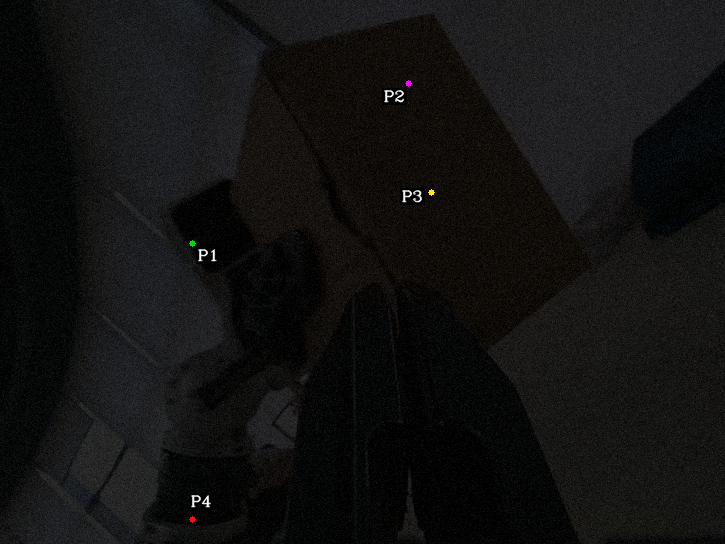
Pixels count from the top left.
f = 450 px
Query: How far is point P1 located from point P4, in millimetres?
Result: 166 millimetres.
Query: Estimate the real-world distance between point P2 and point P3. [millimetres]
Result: 36 millimetres.
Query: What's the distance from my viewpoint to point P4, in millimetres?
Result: 262 millimetres.
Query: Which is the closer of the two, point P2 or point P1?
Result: Point P2.
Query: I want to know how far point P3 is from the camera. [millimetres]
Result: 131 millimetres.
